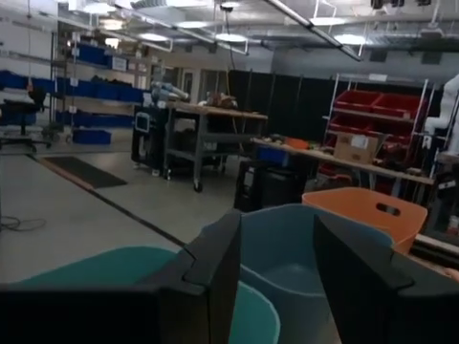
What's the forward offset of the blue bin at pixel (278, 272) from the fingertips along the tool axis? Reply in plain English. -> Only counting the approach direction, the blue bin at pixel (278, 272) is forward of the fingertip plane by 34.7 centimeters.
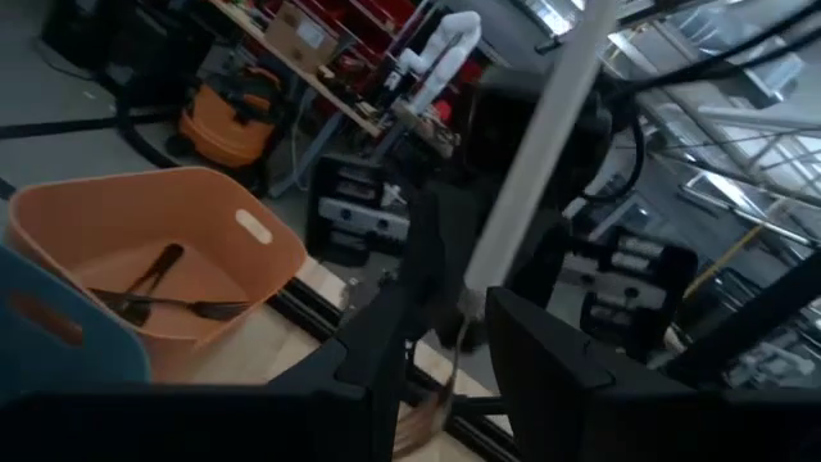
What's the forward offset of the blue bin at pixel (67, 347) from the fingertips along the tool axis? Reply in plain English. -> Only counting the approach direction, the blue bin at pixel (67, 347) is forward of the fingertip plane by 15.8 centimeters.
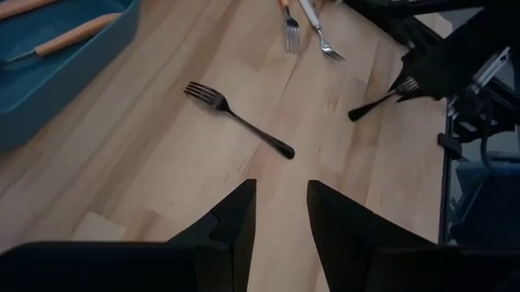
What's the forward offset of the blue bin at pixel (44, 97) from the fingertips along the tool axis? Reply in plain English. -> Only counting the approach direction, the blue bin at pixel (44, 97) is forward of the fingertip plane by 14.2 centimeters.
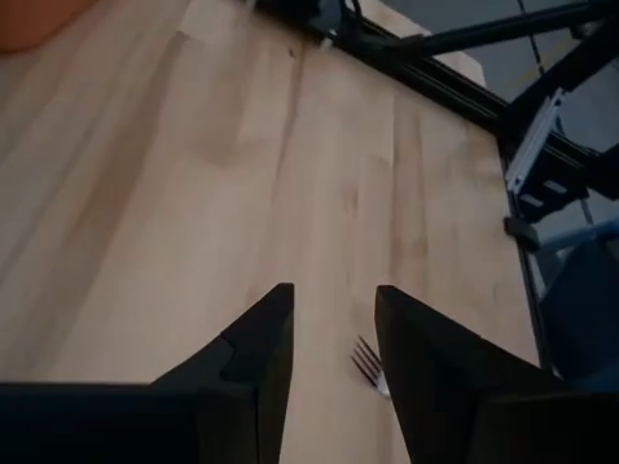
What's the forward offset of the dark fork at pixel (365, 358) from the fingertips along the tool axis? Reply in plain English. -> Only counting the approach direction, the dark fork at pixel (365, 358) is forward of the fingertip plane by 20.2 centimeters.
